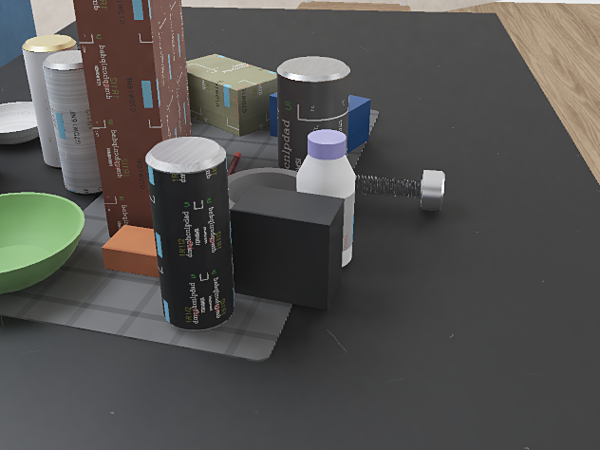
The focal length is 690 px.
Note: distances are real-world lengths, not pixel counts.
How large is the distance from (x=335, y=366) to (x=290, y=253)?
0.089m

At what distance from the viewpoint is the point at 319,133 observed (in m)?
0.546

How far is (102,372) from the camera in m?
0.467

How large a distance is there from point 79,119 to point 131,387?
0.296 meters

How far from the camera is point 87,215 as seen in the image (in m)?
0.652

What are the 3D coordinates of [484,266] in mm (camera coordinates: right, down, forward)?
(154, 35, 583)

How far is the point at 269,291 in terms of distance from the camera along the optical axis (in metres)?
0.533

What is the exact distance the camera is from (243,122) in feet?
2.674

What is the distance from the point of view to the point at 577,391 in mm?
455

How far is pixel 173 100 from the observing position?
2.081 ft

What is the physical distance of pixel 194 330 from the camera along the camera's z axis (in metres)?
0.497

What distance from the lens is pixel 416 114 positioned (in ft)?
2.917

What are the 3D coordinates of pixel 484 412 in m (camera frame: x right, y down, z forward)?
(0.116, 0.118, 0.438)

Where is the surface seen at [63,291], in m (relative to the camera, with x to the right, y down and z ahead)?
(-0.187, 0.053, 0.545)

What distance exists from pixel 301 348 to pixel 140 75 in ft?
0.814
